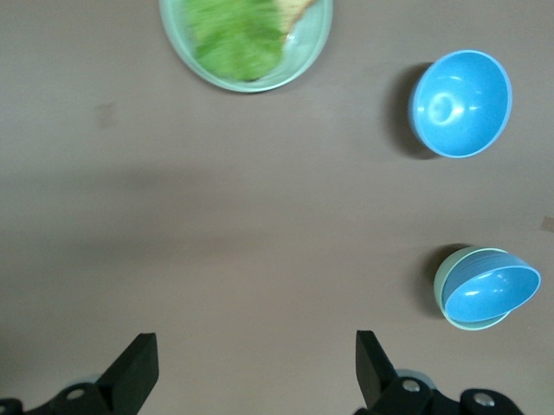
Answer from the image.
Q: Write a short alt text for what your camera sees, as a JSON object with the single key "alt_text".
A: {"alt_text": "Overhead view of a grey surface with blue and pale green dishware, leafy green food on a plate, and black gripper parts at the bottom edge."}
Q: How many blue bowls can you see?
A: There are two blue bowls.
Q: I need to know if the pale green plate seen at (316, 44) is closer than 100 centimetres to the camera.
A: yes
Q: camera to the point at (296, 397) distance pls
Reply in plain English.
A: Looks like 56.5 centimetres.
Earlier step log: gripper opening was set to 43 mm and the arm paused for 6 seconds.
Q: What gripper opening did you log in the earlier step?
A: 43 mm
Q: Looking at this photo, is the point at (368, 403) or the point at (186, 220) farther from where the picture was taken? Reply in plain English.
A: The point at (186, 220).
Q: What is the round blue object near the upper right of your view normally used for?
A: Holding food
